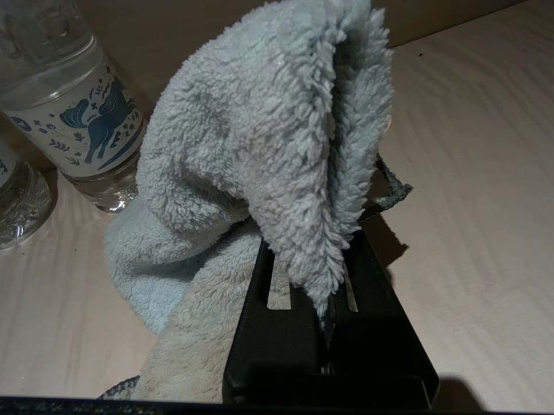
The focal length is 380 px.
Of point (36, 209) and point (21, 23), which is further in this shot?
point (36, 209)

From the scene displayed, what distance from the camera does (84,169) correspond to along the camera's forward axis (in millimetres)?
224

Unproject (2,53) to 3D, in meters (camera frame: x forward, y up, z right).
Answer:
(0.170, 0.071, -0.126)

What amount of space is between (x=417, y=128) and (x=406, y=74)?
2.28 inches

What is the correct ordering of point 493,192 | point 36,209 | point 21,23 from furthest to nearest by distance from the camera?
point 36,209 > point 493,192 > point 21,23

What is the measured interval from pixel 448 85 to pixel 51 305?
302 millimetres

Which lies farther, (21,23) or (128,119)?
(128,119)

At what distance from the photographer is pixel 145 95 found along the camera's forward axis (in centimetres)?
27.0

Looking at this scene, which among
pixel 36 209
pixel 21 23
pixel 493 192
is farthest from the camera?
pixel 36 209

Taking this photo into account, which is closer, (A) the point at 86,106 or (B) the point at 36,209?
(A) the point at 86,106

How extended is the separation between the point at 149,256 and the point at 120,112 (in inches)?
4.24

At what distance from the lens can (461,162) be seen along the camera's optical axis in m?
0.23

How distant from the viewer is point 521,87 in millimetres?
255

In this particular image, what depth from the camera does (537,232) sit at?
7.71 inches

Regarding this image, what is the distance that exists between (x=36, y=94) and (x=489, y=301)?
9.67 inches

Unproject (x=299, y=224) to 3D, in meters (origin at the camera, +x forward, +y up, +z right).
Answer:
(0.090, -0.004, 0.005)

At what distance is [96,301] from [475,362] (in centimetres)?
20.5

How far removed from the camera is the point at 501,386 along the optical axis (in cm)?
16.0

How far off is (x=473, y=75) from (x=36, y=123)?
11.12 inches

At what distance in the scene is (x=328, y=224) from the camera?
0.09m

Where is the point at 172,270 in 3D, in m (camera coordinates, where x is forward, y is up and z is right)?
(0.166, -0.028, -0.046)

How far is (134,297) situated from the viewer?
6.98 inches

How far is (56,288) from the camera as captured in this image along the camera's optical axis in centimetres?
23.2
